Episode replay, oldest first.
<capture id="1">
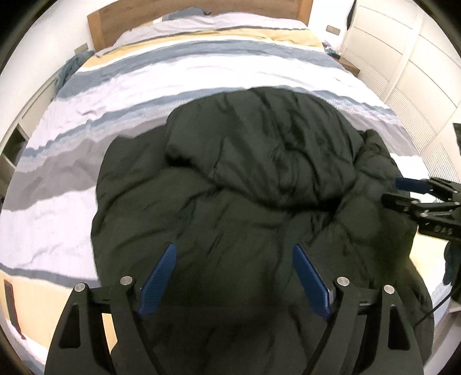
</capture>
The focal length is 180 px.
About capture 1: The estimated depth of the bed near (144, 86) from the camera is 17.0 in.
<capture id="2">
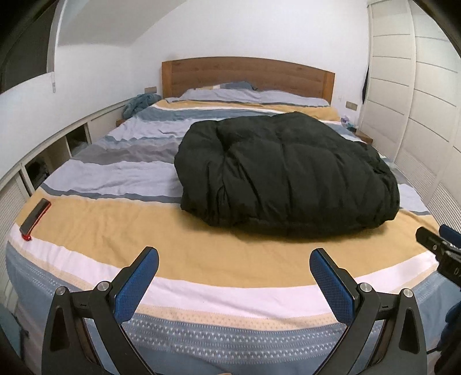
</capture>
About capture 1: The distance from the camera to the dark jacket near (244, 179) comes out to 8.1 in.
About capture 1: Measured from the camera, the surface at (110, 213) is 7.1 in away.
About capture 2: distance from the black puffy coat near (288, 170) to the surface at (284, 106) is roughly 50.0 in
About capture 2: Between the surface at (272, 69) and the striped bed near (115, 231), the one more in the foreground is the striped bed near (115, 231).
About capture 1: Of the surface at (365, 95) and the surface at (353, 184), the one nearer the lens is the surface at (353, 184).
